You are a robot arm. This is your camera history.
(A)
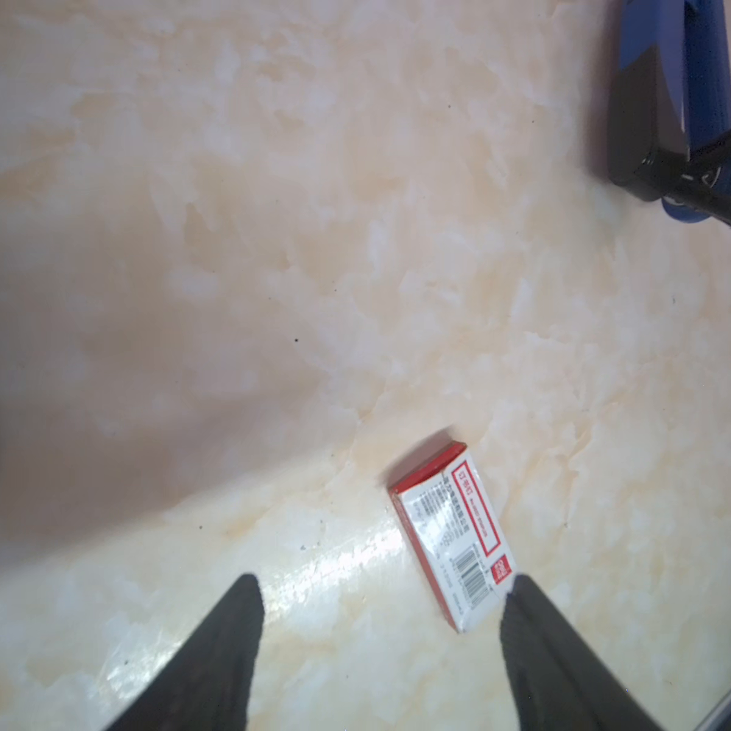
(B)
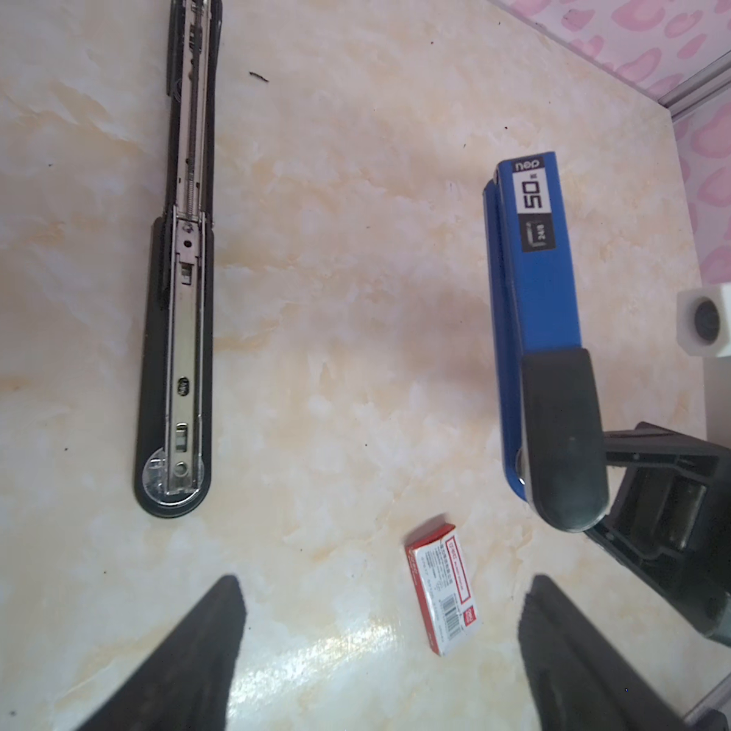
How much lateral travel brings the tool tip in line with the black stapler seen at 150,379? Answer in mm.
119 mm left
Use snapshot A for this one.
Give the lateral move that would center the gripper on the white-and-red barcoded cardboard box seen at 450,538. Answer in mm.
32 mm right
